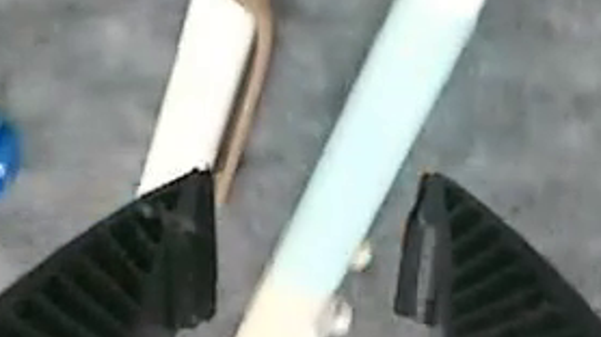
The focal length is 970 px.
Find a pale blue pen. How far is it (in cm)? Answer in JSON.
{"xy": [439, 3], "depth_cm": 14.0}
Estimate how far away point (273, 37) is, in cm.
15.3
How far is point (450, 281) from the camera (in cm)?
11.1
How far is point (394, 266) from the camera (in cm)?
17.2
